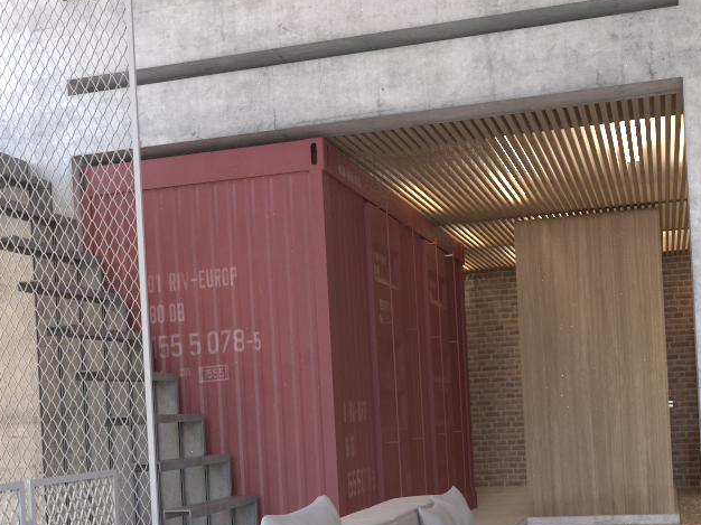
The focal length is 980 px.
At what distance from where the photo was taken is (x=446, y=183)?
8.91 m

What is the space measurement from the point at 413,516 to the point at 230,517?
2.63 m

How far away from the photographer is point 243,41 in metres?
7.20

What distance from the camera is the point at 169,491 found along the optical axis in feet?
22.8

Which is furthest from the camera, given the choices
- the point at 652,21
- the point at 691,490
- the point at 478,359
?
the point at 478,359

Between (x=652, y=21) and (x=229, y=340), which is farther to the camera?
(x=229, y=340)

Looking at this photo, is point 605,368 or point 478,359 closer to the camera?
point 605,368

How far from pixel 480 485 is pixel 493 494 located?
4.21ft

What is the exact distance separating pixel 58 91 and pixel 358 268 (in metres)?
2.53

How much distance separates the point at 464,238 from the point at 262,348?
207 inches

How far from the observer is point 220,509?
6.19m

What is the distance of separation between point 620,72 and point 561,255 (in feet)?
13.2

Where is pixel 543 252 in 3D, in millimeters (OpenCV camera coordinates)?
(2010, -104, 10234)

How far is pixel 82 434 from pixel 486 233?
222 inches

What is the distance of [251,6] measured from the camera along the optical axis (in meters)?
7.21

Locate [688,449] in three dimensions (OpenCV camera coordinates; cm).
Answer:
(470, 257, 1320)

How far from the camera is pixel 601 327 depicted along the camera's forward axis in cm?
994

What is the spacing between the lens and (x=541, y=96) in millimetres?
6514

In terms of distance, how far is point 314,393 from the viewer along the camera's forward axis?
683 cm

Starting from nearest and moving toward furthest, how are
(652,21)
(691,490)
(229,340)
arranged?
(652,21), (229,340), (691,490)

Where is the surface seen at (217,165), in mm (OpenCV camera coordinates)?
(-936, -674, 7249)

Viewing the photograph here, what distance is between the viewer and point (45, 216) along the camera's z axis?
23.3 feet

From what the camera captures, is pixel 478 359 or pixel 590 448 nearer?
pixel 590 448
